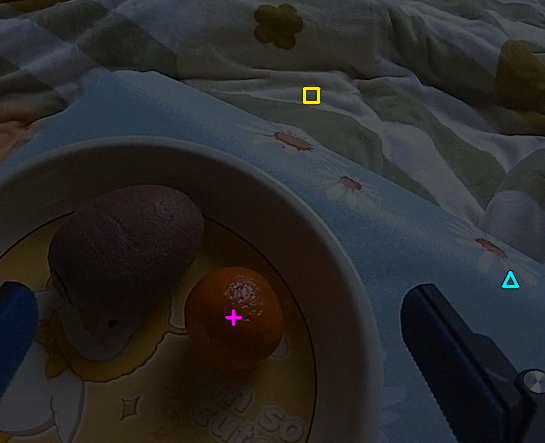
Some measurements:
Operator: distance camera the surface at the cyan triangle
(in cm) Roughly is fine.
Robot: The distance between the camera and the surface at the cyan triangle comes out to 19 centimeters.
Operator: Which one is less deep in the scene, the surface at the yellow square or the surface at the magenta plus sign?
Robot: In this photo, of the surface at the yellow square and the surface at the magenta plus sign, the one closer to the camera is the surface at the magenta plus sign.
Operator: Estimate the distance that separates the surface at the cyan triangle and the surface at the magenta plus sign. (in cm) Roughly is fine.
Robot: A straight line from the surface at the cyan triangle to the surface at the magenta plus sign would be 14 centimeters long.
